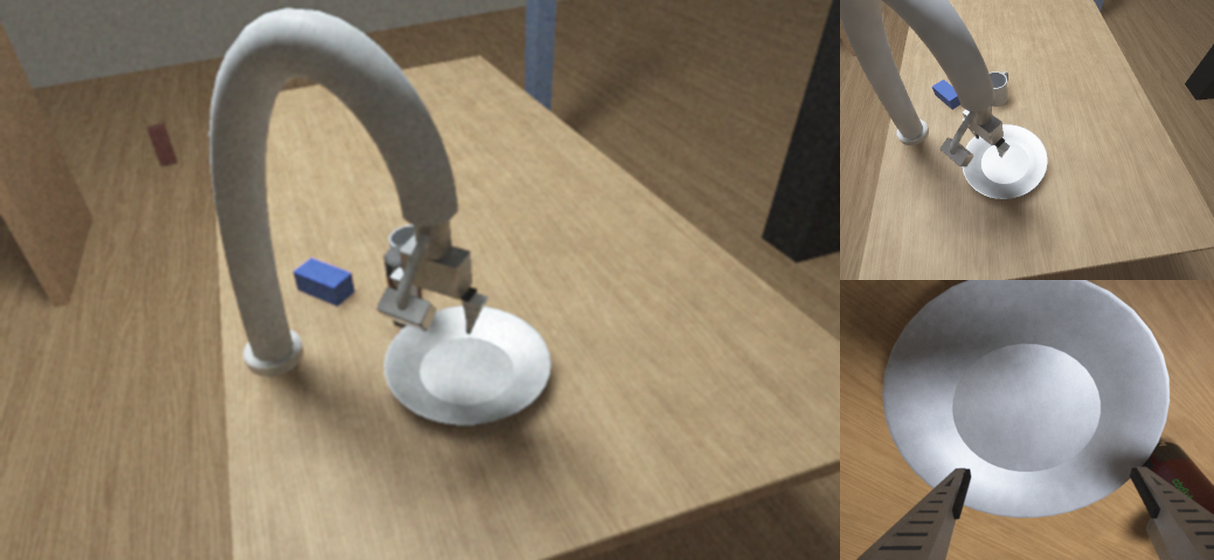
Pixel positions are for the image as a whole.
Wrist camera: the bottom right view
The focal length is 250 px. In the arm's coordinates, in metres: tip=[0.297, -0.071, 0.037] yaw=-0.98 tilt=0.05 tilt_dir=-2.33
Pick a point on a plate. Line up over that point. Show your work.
Plate: pixel (1027, 393)
Going straight down, the gripper lands at: (1038, 377)
Offset right in the image: about -0.009 m
Offset up in the image: about -0.016 m
Image right, in the arm's axes = (cos(yaw), sin(yaw)) = (cos(-0.98), sin(-0.98)) = (0.557, -0.830)
Image up, in the arm's axes = (-sin(yaw), cos(yaw)) = (0.830, 0.557)
Move = offset right * image right + offset up * image up = -0.009 * (0.557, -0.830) + (-0.016) * (0.830, 0.557) = (-0.018, -0.001) m
Goal = tip + move = (0.297, -0.071) + (-0.018, -0.001) = (0.279, -0.072) m
Distance to move = sqrt((-0.018)^2 + (-0.001)^2) = 0.018 m
Lined up to begin with (within 0.02 m)? 0.018 < 0.02, so yes
